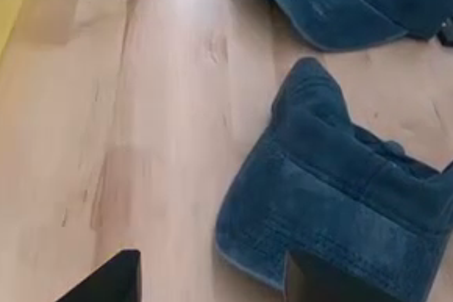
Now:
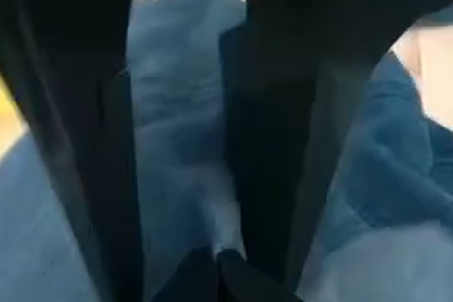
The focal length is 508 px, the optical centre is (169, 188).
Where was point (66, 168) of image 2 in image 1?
moved
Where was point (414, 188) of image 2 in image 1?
[348, 144]
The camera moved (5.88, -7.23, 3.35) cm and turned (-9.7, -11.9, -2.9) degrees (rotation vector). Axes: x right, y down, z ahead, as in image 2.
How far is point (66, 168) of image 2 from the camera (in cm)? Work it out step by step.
Same point in image 1: it moved, so can't triangulate
Depth ≈ 9.1 cm
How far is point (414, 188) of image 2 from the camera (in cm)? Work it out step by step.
Same point in image 1: (348, 144)
Lens distortion: small
With the camera's turn undone = (348, 144) rotated by (9.7, 11.9, 2.9) degrees = (491, 59)
Disparity in y = 59 - 188 = -129 px
Pixels from centre = 59 - 188 = -129 px
Depth = (focal length × move down - pixels from centre × move ahead) / disparity = (508 × (-7.23) - (-129) × 3.35) / (-129) = (-3672.84 - (-432.15)) / (-129) = -3240.69 / (-129) = 25.1 cm
